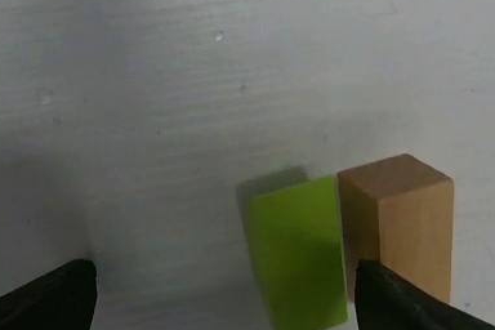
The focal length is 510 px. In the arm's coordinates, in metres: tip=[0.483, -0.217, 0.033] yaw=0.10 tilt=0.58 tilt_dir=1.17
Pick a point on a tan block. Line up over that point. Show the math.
Tan block: at (397, 222)
Where the gripper would land: (210, 252)
Gap right in the image ≈ 0.050 m
Gap up in the image ≈ 0.014 m
Image right, in the arm's axes = (cos(yaw), sin(yaw)) = (cos(0.10), sin(0.10)) = (0.995, 0.100)
Image up, in the arm's axes = (-sin(yaw), cos(yaw)) = (-0.100, 0.995)
Move = gap right × image right + gap up × image up = 0.050 × (0.995, 0.100) + 0.014 × (-0.100, 0.995) = (0.048, 0.019) m
Goal = tip + move = (0.483, -0.217) + (0.048, 0.019) = (0.531, -0.198) m
Distance to move = √(0.048² + 0.019²) = 0.052 m
Lined up before the move (within 0.02 m)? 0.052 ≥ 0.02, so no
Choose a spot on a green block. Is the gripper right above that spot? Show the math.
Green block: at (294, 254)
Where the gripper would land: (210, 252)
Gap right in the image ≈ 0.022 m
Gap up in the image ≈ 0.005 m
Image right, in the arm's axes = (cos(yaw), sin(yaw)) = (cos(0.10), sin(0.10)) = (0.995, 0.100)
Image up, in the arm's axes = (-sin(yaw), cos(yaw)) = (-0.100, 0.995)
Move = gap right × image right + gap up × image up = 0.022 × (0.995, 0.100) + 0.005 × (-0.100, 0.995) = (0.021, 0.007) m
Goal = tip + move = (0.483, -0.217) + (0.021, 0.007) = (0.504, -0.210) m
Distance to move = √(0.021² + 0.007²) = 0.022 m
Lined up (within 0.02 m)? 0.022 ≥ 0.02, so no
